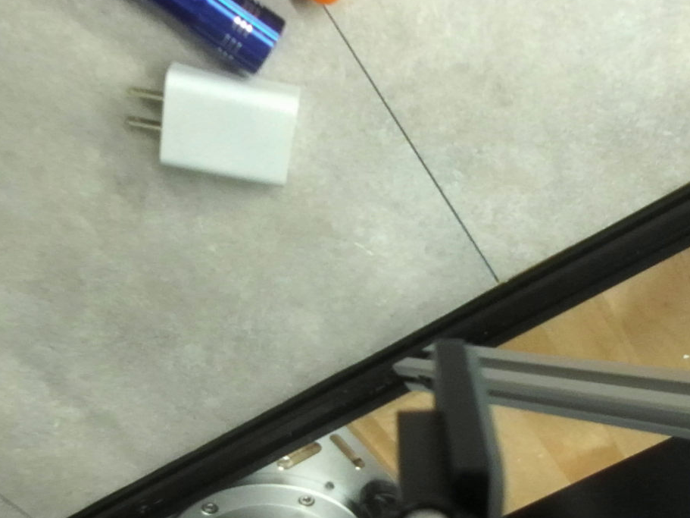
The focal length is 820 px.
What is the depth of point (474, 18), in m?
0.333
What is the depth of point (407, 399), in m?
0.440
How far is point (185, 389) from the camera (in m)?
0.428
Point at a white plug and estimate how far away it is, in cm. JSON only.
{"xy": [229, 114], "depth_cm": 32.2}
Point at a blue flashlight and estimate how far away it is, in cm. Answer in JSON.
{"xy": [239, 26], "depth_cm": 30.9}
